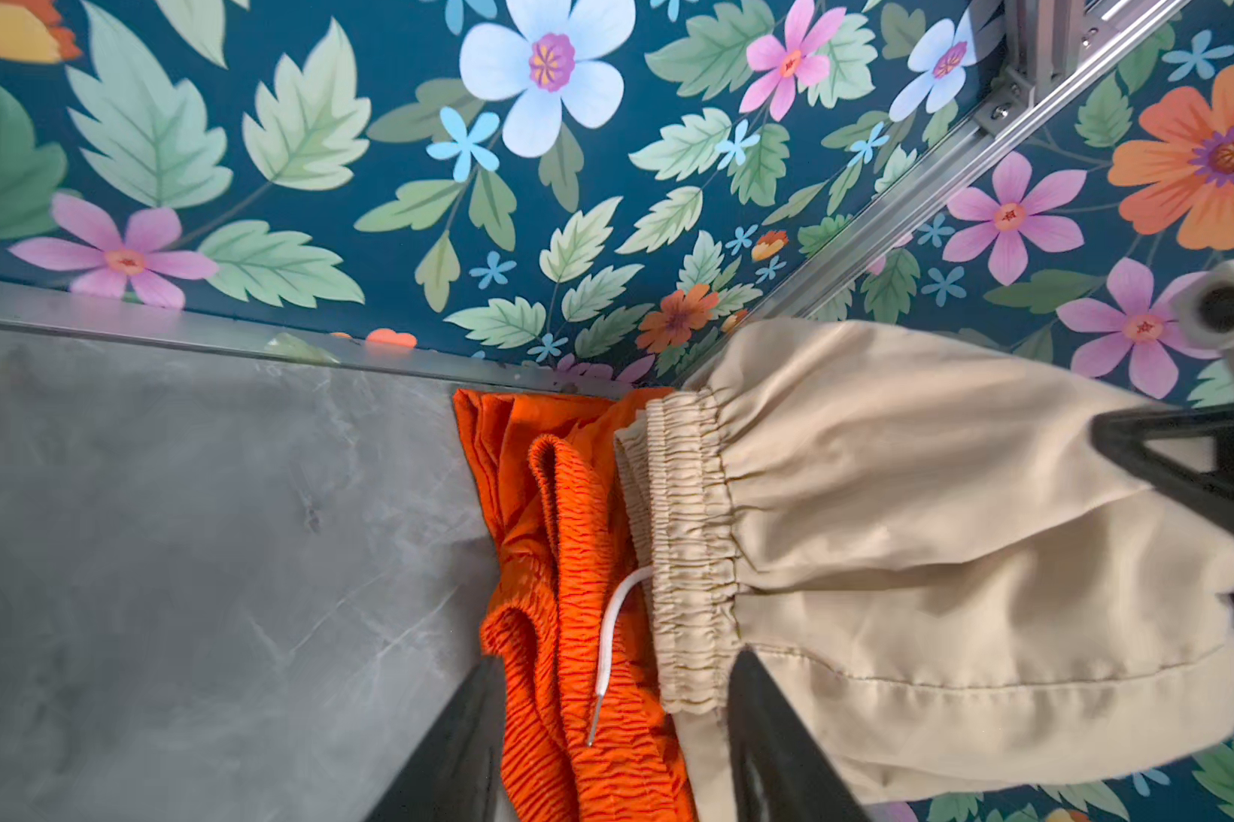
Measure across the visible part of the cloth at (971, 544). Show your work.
Physical size ≈ 21.1 cm
Endpoints: (652, 587), (1195, 515)
Size in the image = √((1195 − 652)² + (587 − 515)²) = 548 px
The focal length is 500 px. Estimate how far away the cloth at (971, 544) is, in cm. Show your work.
Distance from the camera = focal length × physical size ÷ size in the image = 500 × 21.1 ÷ 548 = 19.3 cm
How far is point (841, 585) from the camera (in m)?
0.210
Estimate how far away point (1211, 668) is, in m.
0.181
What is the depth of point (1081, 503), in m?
0.195
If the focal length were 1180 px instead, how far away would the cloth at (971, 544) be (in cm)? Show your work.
Distance from the camera = focal length × physical size ÷ size in the image = 1180 × 21.1 ÷ 548 = 45.4 cm
